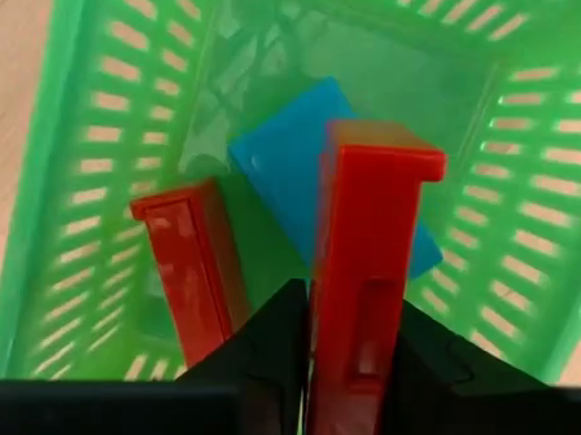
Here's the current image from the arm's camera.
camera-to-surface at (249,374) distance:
60 mm
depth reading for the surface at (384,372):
70 mm
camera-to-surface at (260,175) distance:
116 mm
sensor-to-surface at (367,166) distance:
61 mm
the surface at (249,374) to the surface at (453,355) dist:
33 mm
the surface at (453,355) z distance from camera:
66 mm
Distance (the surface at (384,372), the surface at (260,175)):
64 mm
